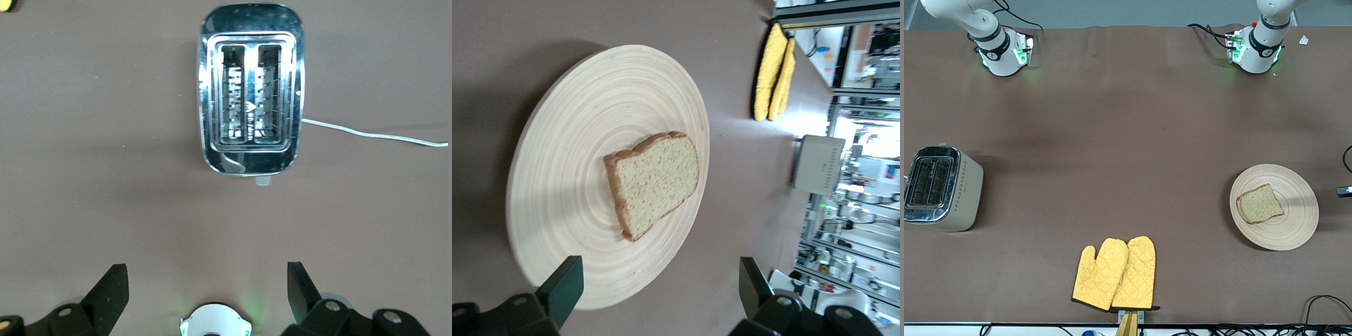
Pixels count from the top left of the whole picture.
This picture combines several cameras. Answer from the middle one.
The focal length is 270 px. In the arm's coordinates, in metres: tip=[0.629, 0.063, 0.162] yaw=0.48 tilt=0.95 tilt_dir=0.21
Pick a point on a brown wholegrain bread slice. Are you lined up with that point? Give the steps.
Brown wholegrain bread slice: at (653, 180)
Going straight down, the gripper lands at: (542, 214)
Offset right in the picture ≈ 0.147 m
Offset up in the picture ≈ -0.010 m (measured in the arm's xy plane; from this camera angle, the point appears above the landing spot)
Picture right, in the arm's axes = (cos(yaw), sin(yaw)) = (cos(0.48), sin(0.48)) = (0.887, 0.462)
Picture up, in the arm's axes = (-sin(yaw), cos(yaw)) = (-0.462, 0.887)
Move = offset right × picture right + offset up × picture up = 0.147 × (0.887, 0.462) + (-0.010) × (-0.462, 0.887) = (0.135, 0.059) m
Goal = tip + move = (0.629, 0.063) + (0.135, 0.059) = (0.764, 0.122) m
Length of the move = √(0.135² + 0.059²) = 0.147 m
Lined up (within 0.02 m)? 0.147 ≥ 0.02, so no
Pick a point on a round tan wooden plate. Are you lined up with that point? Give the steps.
Round tan wooden plate: at (557, 174)
Going straight down, the gripper lands at: (542, 214)
Offset right in the picture ≈ 0.022 m
Offset up in the picture ≈ 0.031 m
Picture right, in the arm's axes = (cos(yaw), sin(yaw)) = (cos(0.48), sin(0.48)) = (0.887, 0.462)
Picture up, in the arm's axes = (-sin(yaw), cos(yaw)) = (-0.462, 0.887)
Move = offset right × picture right + offset up × picture up = 0.022 × (0.887, 0.462) + 0.031 × (-0.462, 0.887) = (0.005, 0.038) m
Goal = tip + move = (0.629, 0.063) + (0.005, 0.038) = (0.634, 0.101) m
Length of the move = √(0.005² + 0.038²) = 0.038 m
Lined up (within 0.02 m)? 0.038 ≥ 0.02, so no
